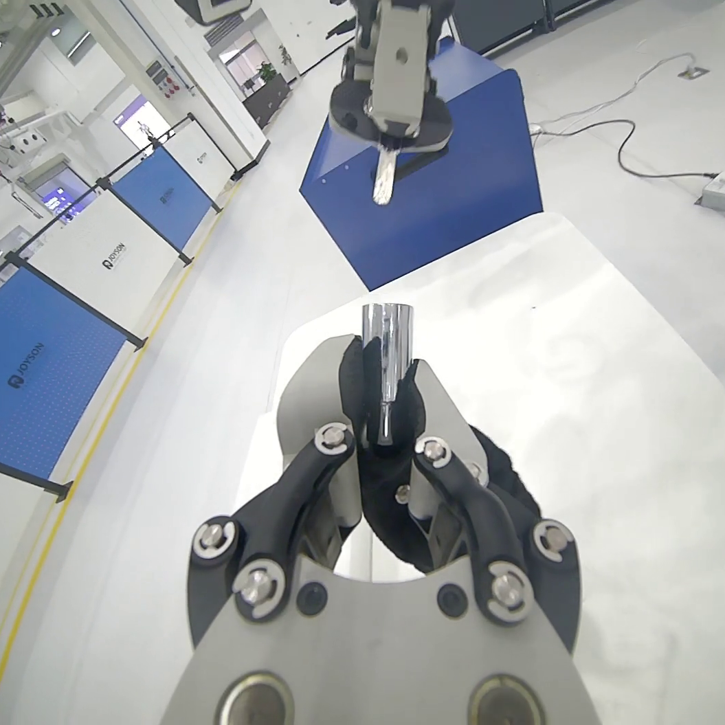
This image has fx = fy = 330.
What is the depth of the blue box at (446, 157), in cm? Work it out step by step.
Physical size: about 40.7 cm
Endpoints: (332, 237), (524, 104)
Apparent size = sqrt((524 - 332)^2 + (237 - 104)^2) = 234 px
Depth = focal length * physical size / apparent size = 330 * 40.7 / 234 = 57.4 cm
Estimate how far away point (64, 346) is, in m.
2.544
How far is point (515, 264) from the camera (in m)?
0.535
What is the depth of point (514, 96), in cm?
49.8
